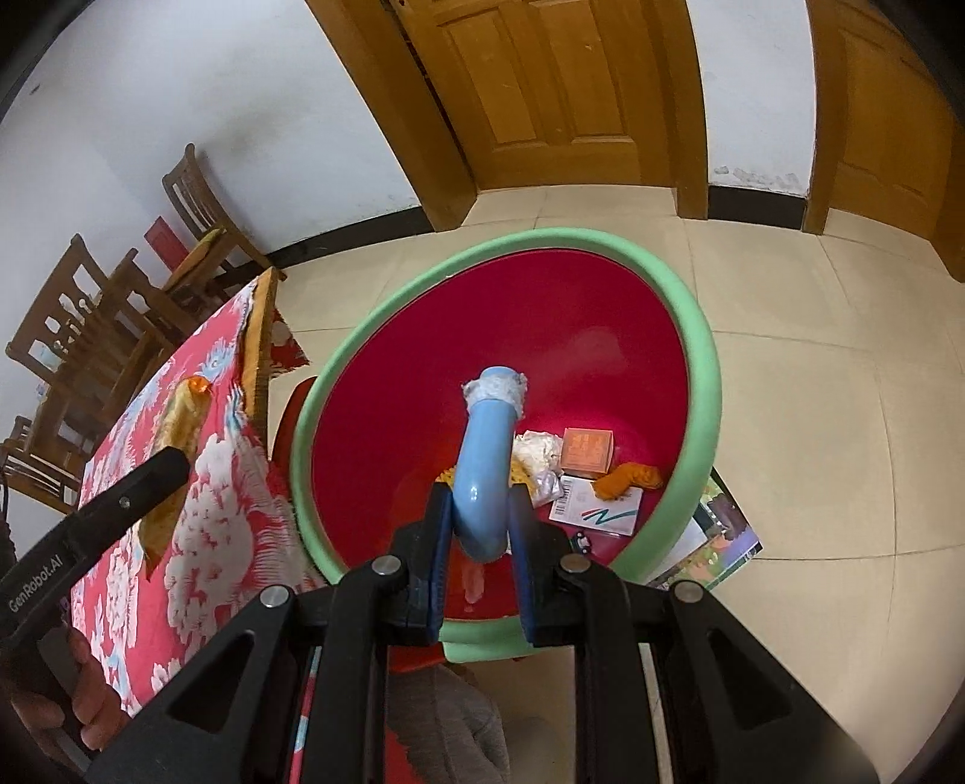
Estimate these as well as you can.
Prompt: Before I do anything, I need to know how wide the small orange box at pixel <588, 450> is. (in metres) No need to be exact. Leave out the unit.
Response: 0.05

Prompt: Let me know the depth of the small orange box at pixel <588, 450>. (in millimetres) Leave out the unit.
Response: 352

